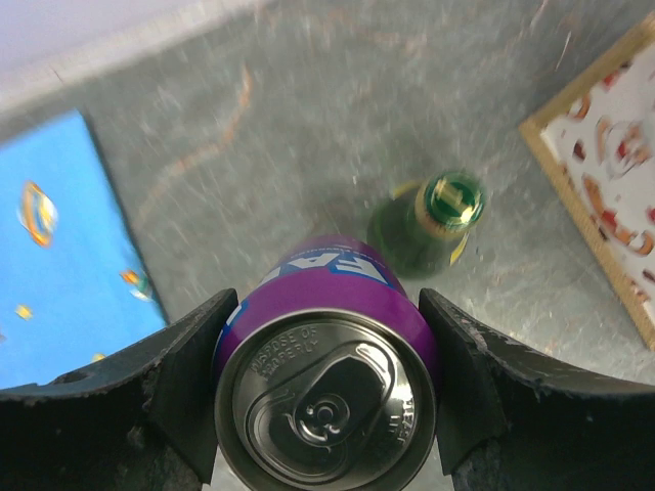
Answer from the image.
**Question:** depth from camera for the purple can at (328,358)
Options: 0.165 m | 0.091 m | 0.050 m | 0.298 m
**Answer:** 0.091 m

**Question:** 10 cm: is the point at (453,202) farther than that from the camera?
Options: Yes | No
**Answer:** Yes

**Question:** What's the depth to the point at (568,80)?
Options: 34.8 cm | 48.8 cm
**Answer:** 34.8 cm

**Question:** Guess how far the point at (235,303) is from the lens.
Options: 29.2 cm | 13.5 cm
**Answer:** 13.5 cm

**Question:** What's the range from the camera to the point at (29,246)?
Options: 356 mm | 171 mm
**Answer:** 356 mm

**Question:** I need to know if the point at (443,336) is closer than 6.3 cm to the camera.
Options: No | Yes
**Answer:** No

